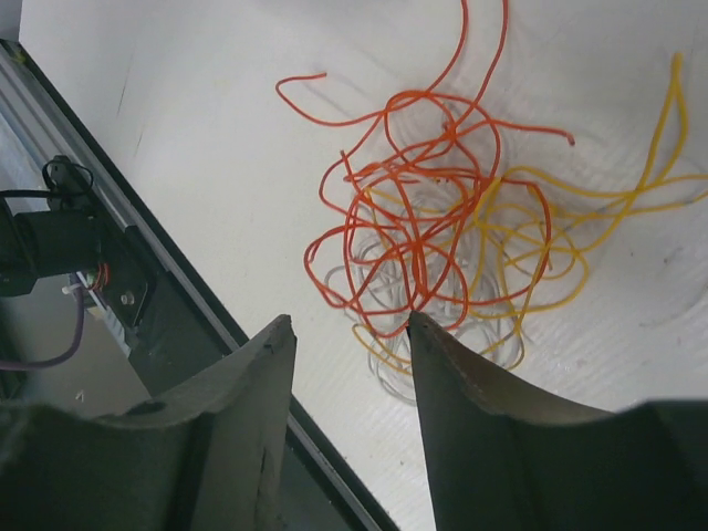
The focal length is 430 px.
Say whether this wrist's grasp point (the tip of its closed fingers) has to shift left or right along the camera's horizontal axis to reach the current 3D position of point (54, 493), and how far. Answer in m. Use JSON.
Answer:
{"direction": "left", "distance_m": 0.024}

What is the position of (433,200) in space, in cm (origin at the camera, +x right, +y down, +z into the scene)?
(4.1, -3.8, 23.0)

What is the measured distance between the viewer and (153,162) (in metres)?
0.37

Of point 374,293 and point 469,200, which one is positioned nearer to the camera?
point 469,200

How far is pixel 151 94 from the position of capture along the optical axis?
0.35 meters

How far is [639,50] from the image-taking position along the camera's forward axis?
0.17m

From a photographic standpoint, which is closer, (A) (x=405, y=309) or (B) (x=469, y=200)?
(B) (x=469, y=200)

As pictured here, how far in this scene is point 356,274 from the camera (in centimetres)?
26.8

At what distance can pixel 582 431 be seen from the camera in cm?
4.3

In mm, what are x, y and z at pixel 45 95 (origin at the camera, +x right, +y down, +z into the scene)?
(-343, -195, 473)

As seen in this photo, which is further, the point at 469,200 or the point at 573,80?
the point at 469,200

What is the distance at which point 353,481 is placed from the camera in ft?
1.00

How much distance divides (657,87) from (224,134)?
26.0cm

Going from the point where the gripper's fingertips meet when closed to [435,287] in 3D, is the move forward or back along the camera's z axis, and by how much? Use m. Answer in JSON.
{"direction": "forward", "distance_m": 0.085}

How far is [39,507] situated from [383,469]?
279 mm

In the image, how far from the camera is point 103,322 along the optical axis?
0.48 meters

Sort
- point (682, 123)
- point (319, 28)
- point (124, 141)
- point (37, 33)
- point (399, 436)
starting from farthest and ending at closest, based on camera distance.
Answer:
point (37, 33) > point (124, 141) > point (399, 436) > point (319, 28) > point (682, 123)

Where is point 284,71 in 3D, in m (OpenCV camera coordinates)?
(-0.044, -0.126, 0.270)

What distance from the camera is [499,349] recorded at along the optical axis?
0.23 meters

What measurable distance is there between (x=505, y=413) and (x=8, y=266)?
1.384ft

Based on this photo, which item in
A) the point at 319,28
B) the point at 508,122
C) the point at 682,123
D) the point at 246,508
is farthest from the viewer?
the point at 319,28

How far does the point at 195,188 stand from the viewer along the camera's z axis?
34.4 cm

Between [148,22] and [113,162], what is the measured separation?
134mm

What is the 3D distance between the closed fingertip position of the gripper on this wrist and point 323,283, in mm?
137

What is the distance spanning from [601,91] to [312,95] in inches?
6.16

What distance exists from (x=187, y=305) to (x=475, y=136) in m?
0.28

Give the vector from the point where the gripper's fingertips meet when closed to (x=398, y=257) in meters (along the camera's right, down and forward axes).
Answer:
(0.026, -0.026, 0.099)
